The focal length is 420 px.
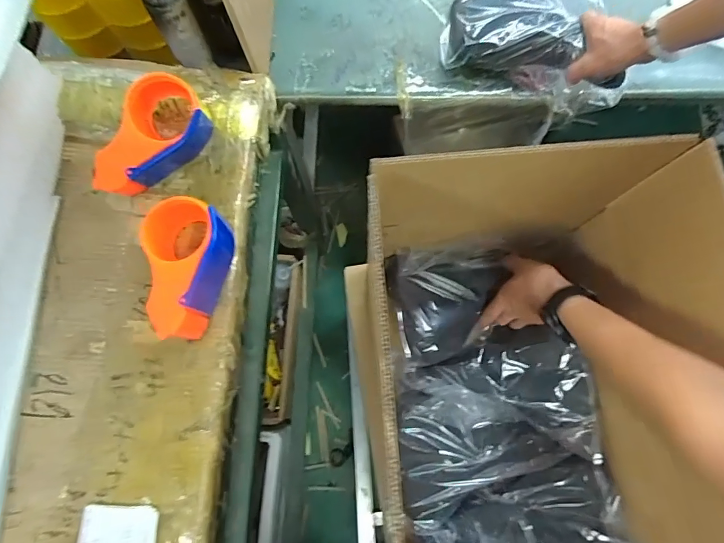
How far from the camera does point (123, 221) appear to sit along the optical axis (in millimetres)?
536

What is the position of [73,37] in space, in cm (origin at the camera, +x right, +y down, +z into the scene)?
(-43.2, -35.0, 63.8)

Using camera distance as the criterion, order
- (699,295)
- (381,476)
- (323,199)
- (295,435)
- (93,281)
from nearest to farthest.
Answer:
(699,295) → (93,281) → (381,476) → (295,435) → (323,199)

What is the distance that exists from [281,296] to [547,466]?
0.854 m

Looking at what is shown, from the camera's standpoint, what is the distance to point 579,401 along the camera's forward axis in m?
0.573

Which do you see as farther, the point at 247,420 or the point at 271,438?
the point at 271,438

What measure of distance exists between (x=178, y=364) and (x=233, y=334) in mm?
70

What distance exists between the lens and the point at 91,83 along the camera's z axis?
1.748 feet

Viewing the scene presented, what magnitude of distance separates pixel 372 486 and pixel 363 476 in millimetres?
25

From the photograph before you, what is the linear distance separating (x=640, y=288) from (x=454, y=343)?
0.246m

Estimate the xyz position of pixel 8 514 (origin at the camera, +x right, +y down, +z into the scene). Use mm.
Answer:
(-378, 259, 455)

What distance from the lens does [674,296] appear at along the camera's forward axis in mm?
436

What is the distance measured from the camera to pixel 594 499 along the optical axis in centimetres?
54.2

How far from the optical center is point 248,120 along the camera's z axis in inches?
21.68

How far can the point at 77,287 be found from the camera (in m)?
0.515

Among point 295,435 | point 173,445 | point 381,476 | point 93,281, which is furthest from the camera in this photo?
point 295,435

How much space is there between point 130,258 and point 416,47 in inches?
20.80

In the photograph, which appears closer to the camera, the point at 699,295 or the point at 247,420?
the point at 699,295

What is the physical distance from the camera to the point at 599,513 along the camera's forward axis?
54.1 cm

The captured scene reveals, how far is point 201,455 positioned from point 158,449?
4.9 centimetres

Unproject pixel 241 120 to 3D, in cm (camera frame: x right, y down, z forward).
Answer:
(-15.5, -19.5, 54.8)

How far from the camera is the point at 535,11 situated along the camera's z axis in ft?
1.938

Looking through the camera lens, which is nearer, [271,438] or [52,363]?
[52,363]
